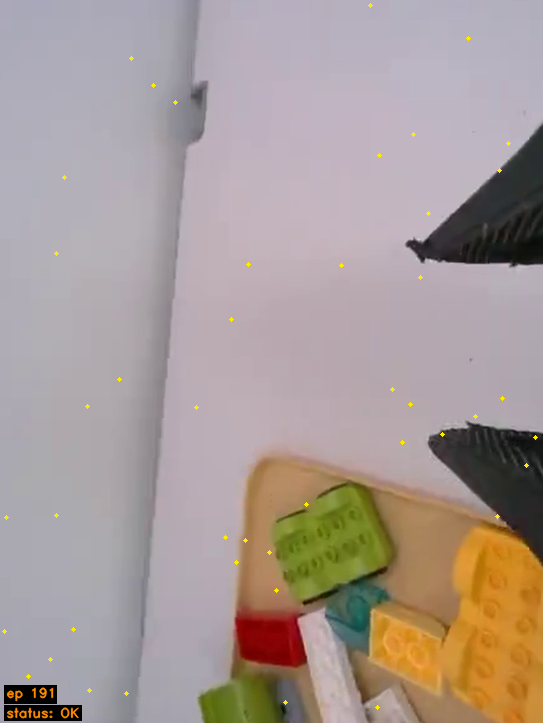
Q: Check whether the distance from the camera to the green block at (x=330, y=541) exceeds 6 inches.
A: yes
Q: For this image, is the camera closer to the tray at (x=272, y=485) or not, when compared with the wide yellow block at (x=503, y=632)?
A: no
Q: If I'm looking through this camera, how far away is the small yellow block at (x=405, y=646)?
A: 11.7 inches
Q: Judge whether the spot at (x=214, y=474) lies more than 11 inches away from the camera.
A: yes
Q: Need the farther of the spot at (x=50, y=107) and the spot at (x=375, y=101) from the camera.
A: the spot at (x=50, y=107)
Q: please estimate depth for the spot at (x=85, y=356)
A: 20.2 inches
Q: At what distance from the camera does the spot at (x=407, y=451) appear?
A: 12.9 inches
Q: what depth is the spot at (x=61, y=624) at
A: 20.3 inches
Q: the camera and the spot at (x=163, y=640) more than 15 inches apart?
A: yes
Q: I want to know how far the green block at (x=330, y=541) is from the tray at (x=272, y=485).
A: 3.3 inches
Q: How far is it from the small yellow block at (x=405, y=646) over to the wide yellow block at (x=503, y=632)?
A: 2.6 inches
